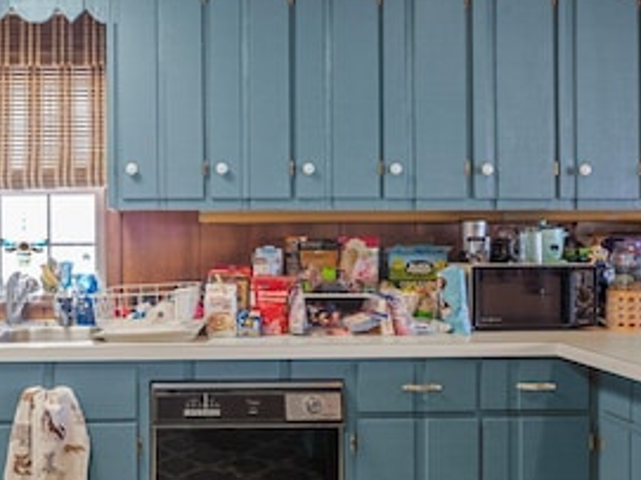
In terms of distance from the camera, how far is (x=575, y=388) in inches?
93.9

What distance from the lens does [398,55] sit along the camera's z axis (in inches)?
103

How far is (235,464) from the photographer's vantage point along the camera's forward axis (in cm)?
212

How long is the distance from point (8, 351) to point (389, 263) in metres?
1.51

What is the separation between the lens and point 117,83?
7.80 ft

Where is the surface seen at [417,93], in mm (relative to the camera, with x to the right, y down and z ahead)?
(348, -567, 2628)

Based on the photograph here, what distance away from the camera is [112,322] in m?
2.45

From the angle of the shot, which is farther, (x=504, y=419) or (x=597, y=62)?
(x=597, y=62)

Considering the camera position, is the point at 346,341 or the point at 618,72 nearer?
the point at 346,341

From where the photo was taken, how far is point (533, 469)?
236 cm

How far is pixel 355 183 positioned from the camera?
8.48ft

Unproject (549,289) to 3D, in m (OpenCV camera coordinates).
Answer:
(0.80, 0.17, 2.61)

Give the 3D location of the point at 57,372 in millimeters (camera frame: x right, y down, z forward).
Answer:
(-847, 426, 2029)

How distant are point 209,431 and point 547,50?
191 cm

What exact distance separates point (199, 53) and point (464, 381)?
1.49 meters

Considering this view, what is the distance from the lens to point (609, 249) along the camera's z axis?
293 centimetres

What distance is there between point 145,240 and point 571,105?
1.76 meters

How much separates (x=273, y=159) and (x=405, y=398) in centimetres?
96

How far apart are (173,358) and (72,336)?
21.7 inches

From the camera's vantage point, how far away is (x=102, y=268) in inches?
106
